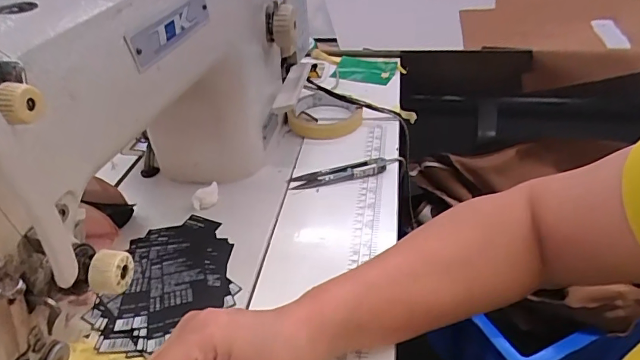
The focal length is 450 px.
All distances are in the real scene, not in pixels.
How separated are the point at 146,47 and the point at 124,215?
0.203 metres

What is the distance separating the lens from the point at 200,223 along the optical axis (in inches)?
16.46

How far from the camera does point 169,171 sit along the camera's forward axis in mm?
462

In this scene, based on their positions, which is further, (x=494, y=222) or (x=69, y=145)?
(x=494, y=222)

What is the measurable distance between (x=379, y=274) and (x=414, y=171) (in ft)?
1.618

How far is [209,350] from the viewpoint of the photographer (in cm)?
23.2

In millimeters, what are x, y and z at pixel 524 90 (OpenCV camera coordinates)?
(312, -138, 690)

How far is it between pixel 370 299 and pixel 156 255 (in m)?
0.196

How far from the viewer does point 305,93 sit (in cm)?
57.5

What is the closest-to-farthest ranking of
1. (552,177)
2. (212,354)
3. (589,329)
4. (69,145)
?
1. (69,145)
2. (212,354)
3. (552,177)
4. (589,329)

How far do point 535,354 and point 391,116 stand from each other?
350mm

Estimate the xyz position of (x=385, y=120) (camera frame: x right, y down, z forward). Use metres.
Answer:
(0.080, -0.072, 0.547)

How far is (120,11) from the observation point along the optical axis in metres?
0.245

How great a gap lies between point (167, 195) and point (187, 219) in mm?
72

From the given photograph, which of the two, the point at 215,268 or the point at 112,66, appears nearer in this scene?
the point at 112,66

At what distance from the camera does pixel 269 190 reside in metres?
0.451

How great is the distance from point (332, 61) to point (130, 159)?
336 mm

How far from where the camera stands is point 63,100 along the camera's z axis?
0.207 m

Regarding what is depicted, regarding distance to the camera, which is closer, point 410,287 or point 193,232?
point 410,287

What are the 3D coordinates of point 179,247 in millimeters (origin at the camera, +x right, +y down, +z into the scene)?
(-120, 58, 387)

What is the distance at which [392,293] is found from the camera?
28.8 cm

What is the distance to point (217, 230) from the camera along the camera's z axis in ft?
1.336

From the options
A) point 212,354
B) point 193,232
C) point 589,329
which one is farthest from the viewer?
point 589,329
